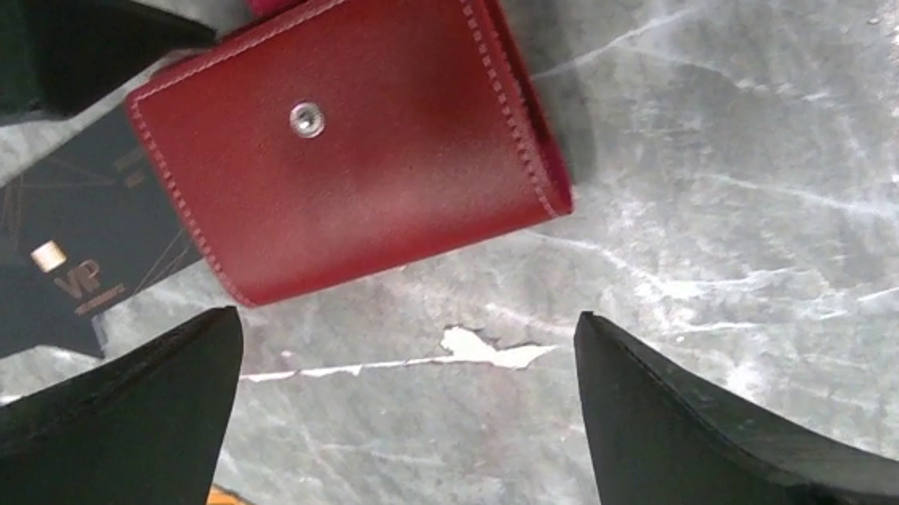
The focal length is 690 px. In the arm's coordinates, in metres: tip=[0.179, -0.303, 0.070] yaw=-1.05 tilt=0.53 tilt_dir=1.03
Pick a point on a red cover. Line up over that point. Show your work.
Red cover: pixel (428, 172)
Spot straight below the gripper: (453, 249)
Error right in the picture ≈ -0.006 m
Error up in the picture ≈ 0.021 m
Picture right, in the arm's axes = (cos(yaw), sin(yaw)) = (cos(-1.05), sin(-1.05)) = (0.498, -0.867)
Picture up, in the arm's axes = (-sin(yaw), cos(yaw)) = (0.867, 0.498)
Move = error right · picture right + error up · picture up = -0.006 · (0.498, -0.867) + 0.021 · (0.867, 0.498) = (0.015, 0.016) m
Target = tip + move = (0.179, -0.303) + (0.015, 0.016) = (0.194, -0.287) m
Length of the move = √(0.015² + 0.016²) = 0.022 m
Lined up already (within 0.02 m)? 0.022 ≥ 0.02, so no
